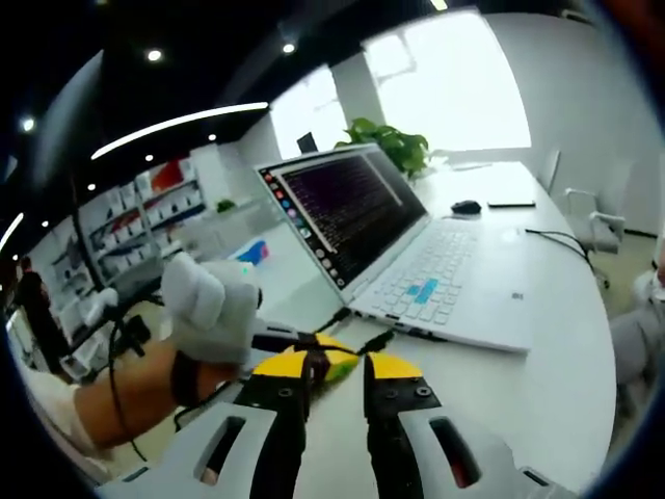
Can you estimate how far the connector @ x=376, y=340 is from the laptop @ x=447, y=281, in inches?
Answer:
5.2 in
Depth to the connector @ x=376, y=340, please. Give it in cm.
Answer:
24.5 cm
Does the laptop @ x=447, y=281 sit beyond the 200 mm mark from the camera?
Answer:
yes
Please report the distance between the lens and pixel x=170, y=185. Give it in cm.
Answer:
346.1 cm
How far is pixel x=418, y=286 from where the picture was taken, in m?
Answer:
0.294 m
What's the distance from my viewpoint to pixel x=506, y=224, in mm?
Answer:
383 mm
